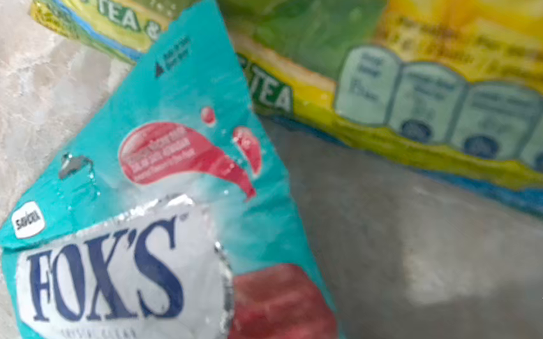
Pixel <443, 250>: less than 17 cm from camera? Yes
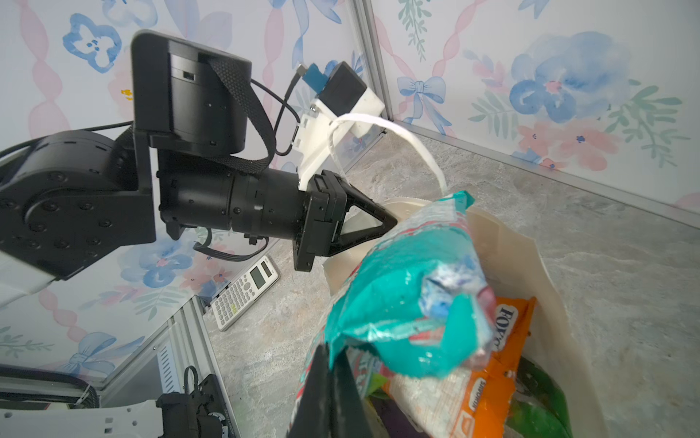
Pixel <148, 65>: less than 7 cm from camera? No
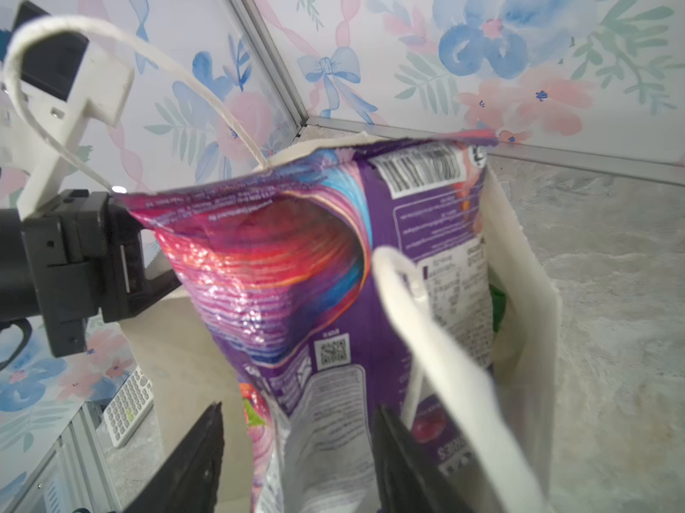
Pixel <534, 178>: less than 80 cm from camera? Yes
